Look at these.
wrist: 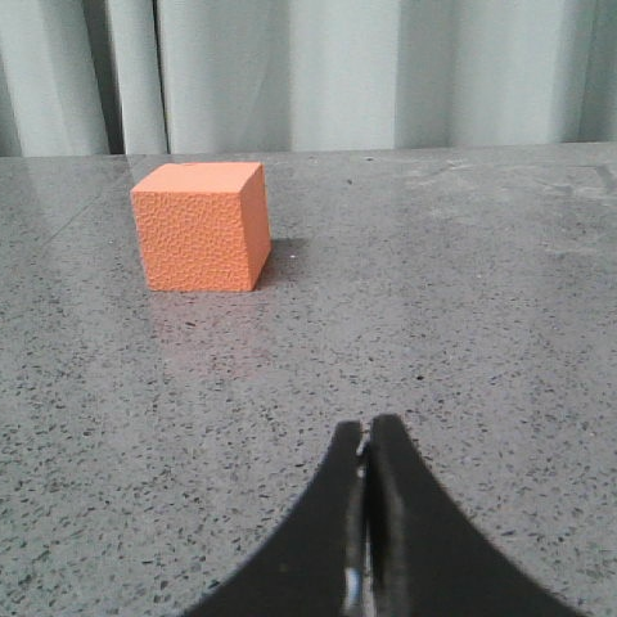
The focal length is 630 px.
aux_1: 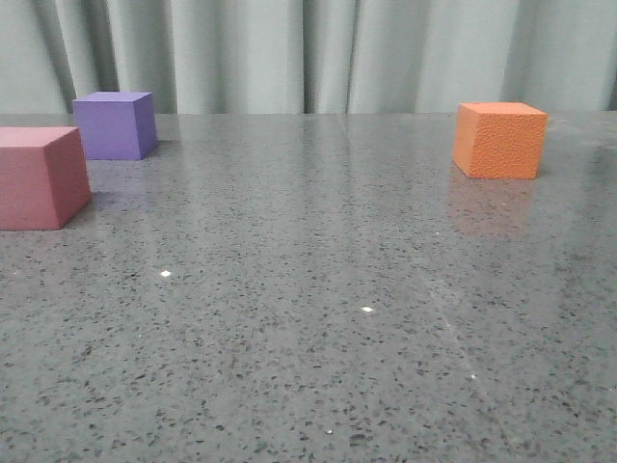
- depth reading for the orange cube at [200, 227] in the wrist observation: 345 millimetres
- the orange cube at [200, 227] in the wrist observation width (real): 80 millimetres
